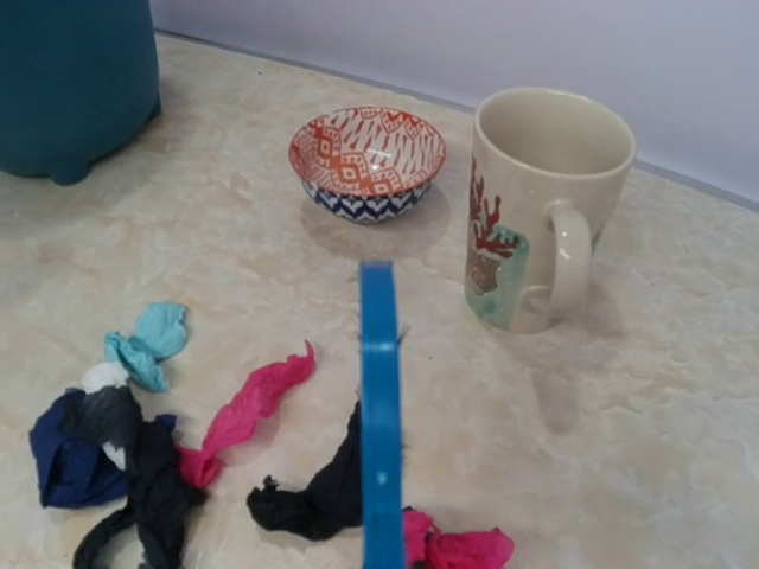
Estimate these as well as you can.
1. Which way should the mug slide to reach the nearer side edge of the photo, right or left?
Right
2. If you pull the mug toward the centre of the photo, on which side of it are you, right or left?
Left
